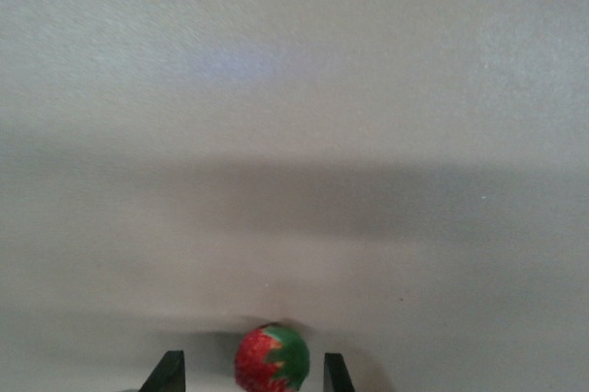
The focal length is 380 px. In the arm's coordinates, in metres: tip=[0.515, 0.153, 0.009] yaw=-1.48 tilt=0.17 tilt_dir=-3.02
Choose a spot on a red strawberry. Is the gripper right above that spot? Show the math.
Red strawberry: pixel (273, 353)
Where the gripper would land: (256, 371)
Error right in the picture ≈ 0.007 m
Error up in the picture ≈ 0.012 m
Picture right, in the arm's axes = (cos(yaw), sin(yaw)) = (cos(-1.48), sin(-1.48)) = (0.091, -0.996)
Picture up, in the arm's axes = (-sin(yaw), cos(yaw)) = (0.996, 0.091)
Move = error right · picture right + error up · picture up = 0.007 · (0.091, -0.996) + 0.012 · (0.996, 0.091) = (0.013, -0.006) m
New position = tip + move = (0.515, 0.153) + (0.013, -0.006) = (0.528, 0.147) m
Length of the move = √(0.013² + (-0.006)²) = 0.014 m
Lined up (within 0.02 m)? 0.014 < 0.02, so yes
